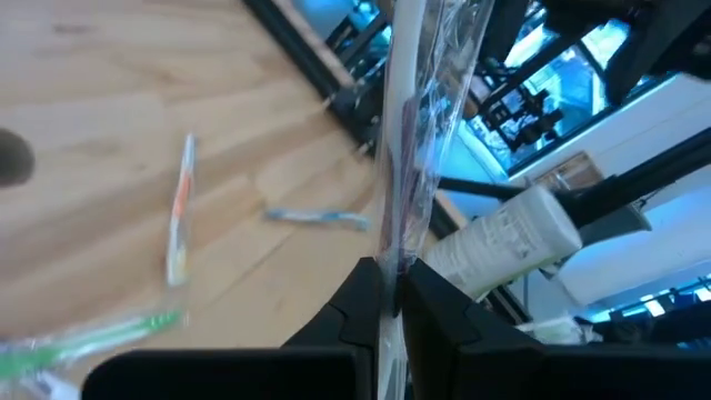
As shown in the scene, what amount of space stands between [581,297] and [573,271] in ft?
1.143

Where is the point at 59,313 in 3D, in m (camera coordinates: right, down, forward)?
(-0.195, 0.072, 0.233)

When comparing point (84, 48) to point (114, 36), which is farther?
point (114, 36)

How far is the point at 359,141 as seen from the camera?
665mm

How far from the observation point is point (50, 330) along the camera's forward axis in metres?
0.226

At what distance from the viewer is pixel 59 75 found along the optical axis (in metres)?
0.323

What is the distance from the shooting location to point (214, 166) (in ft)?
1.298

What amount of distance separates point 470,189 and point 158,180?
0.484m

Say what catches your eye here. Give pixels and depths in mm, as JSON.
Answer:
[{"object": "handle", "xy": [391, 250], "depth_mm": 93}]

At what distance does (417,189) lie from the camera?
9.1cm

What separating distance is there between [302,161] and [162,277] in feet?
0.875

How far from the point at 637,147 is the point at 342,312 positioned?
15.800 feet

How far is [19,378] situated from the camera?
0.204 metres

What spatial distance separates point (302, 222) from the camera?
447 millimetres

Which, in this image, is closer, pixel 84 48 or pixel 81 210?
pixel 81 210

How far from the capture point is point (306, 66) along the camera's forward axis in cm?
66.4

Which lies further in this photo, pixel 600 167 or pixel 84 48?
pixel 600 167

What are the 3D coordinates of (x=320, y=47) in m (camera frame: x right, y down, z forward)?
(-0.083, -0.349, 0.801)
